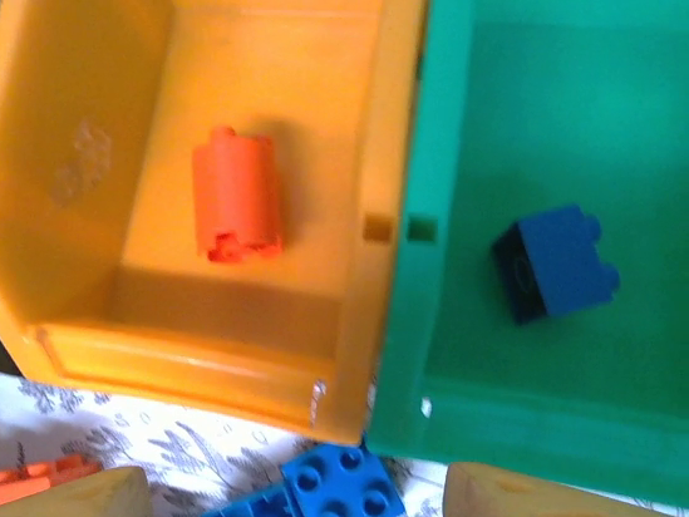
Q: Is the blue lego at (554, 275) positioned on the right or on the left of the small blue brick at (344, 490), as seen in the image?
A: right
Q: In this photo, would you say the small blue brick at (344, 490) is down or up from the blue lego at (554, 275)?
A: down
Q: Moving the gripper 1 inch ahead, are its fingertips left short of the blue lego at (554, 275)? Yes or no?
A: Yes
